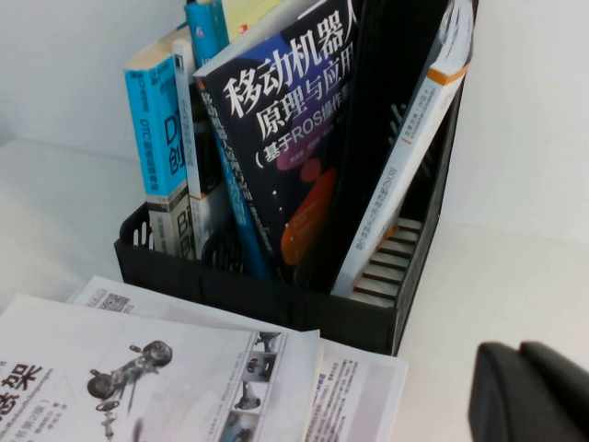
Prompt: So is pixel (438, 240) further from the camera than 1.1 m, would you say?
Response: no

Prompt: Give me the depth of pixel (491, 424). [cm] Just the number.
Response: 10.4

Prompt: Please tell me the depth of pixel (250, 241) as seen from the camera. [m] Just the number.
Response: 0.503

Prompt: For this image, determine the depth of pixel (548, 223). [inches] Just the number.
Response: 24.6

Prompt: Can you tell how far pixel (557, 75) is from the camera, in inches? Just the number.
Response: 20.7

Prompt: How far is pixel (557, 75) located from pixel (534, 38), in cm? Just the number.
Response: 4.2

